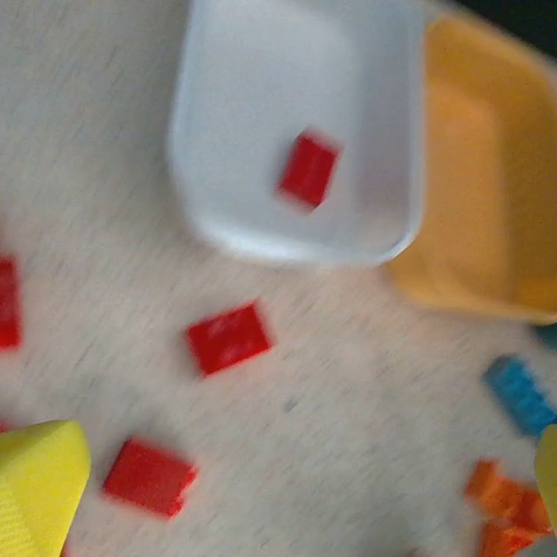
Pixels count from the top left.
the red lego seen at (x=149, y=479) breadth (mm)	39
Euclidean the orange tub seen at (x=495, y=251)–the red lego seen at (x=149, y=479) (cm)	33.9
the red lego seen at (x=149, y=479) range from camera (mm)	239
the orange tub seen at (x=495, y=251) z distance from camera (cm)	41.6
